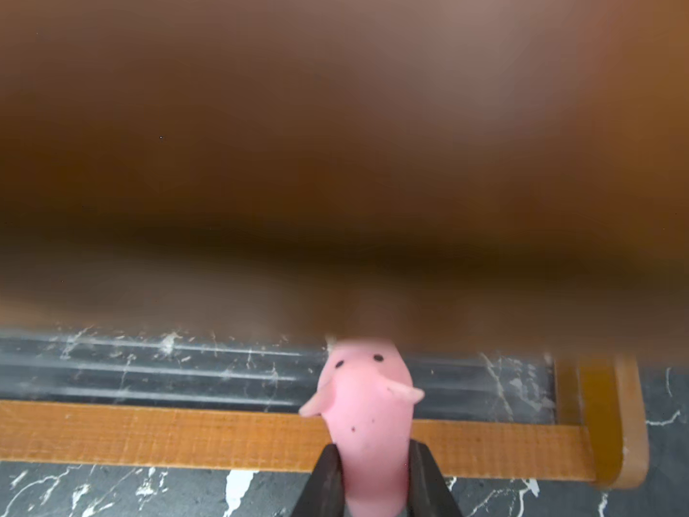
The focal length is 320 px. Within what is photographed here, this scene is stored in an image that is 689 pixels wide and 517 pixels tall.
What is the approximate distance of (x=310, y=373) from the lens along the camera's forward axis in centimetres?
16.0

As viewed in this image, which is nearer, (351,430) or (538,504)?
(351,430)

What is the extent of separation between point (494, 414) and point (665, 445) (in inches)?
3.71

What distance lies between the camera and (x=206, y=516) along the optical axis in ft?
0.48

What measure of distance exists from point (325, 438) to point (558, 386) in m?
0.12

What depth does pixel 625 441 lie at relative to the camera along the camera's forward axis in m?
0.11

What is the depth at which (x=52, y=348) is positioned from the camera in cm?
16.4

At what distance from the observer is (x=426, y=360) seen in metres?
0.16

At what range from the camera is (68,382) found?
16.1 centimetres

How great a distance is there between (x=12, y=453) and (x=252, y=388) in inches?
3.42

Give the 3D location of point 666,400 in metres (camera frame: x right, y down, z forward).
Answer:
(0.175, 0.072, 0.155)

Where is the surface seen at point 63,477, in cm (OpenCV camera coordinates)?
(-12.3, 9.0, 15.2)

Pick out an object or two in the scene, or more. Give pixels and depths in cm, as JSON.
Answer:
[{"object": "pig", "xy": [363, 408], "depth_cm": 8.4}]

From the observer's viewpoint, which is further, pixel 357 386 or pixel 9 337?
pixel 9 337

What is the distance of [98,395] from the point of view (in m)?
0.16

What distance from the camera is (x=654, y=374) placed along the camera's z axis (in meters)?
0.16

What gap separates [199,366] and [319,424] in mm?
67

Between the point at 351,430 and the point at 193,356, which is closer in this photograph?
the point at 351,430
